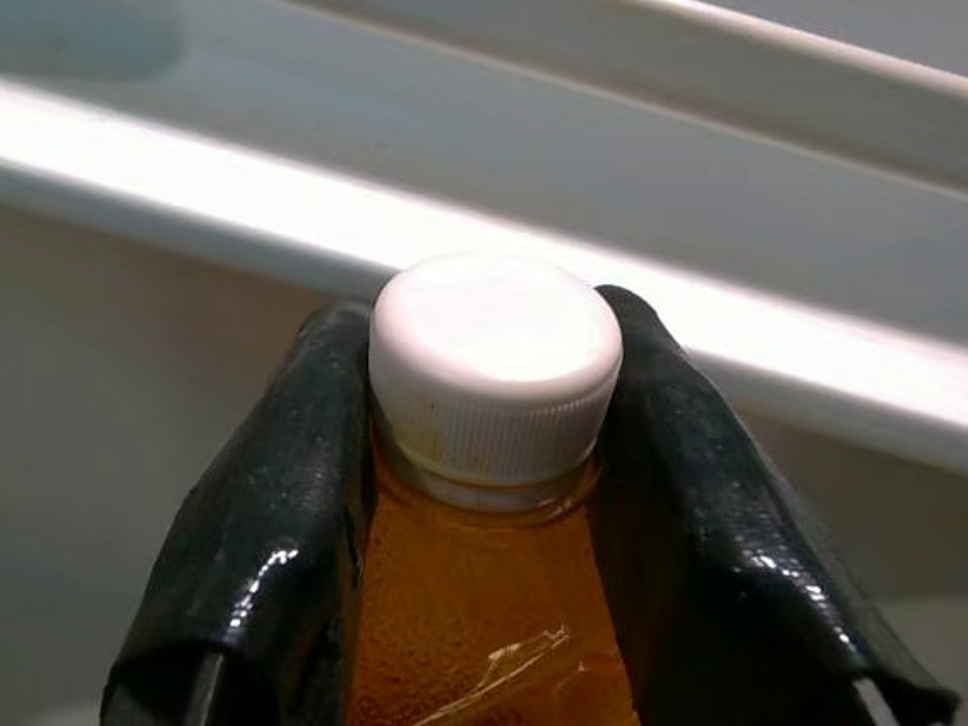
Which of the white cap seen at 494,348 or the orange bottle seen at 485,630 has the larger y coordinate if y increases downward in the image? the orange bottle
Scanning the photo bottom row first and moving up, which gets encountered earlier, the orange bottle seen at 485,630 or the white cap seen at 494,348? the orange bottle
